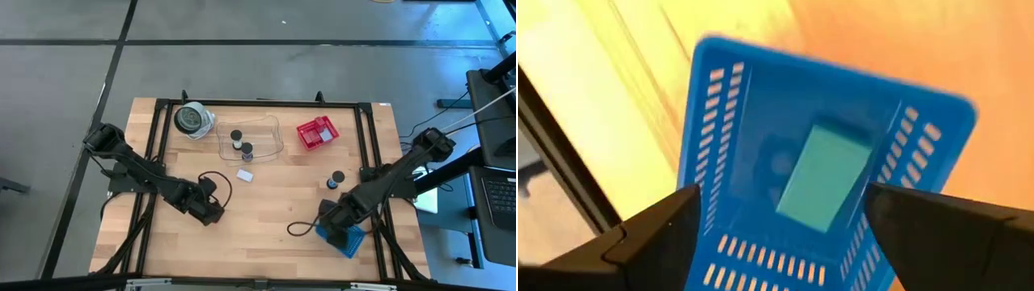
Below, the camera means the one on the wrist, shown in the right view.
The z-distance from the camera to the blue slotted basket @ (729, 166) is 8.2 inches.
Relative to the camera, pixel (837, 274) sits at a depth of 8.5 inches.
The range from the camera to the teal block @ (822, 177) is 7.2 inches.
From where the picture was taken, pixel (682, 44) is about 7.5 inches away.
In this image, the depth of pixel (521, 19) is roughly 7.9 inches.
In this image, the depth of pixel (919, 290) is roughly 3.3 inches.
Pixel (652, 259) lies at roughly 2.6 inches from the camera.
